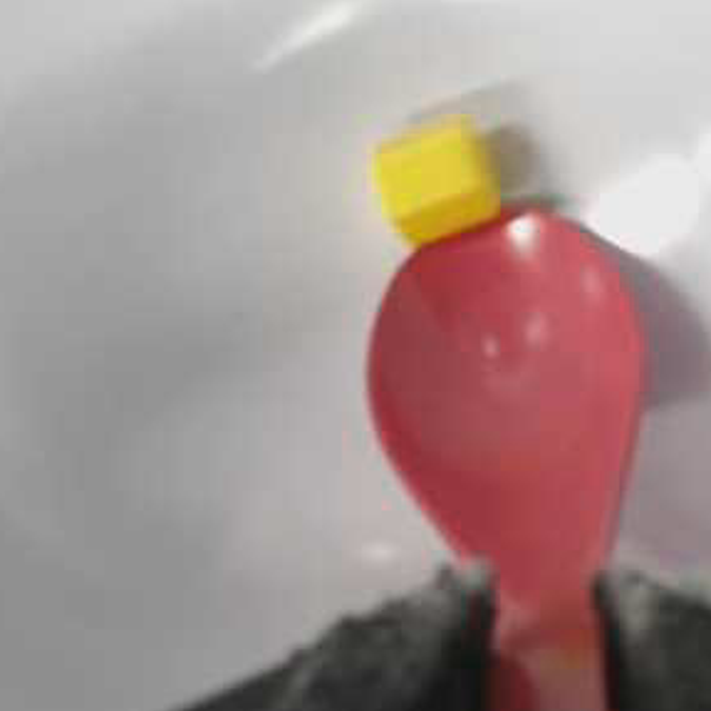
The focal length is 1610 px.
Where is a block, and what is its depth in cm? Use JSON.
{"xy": [437, 179], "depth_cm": 22.0}
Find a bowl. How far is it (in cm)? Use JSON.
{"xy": [87, 291], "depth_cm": 22.5}
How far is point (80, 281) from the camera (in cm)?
22.5
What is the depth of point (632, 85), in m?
0.223
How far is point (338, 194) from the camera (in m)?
0.234
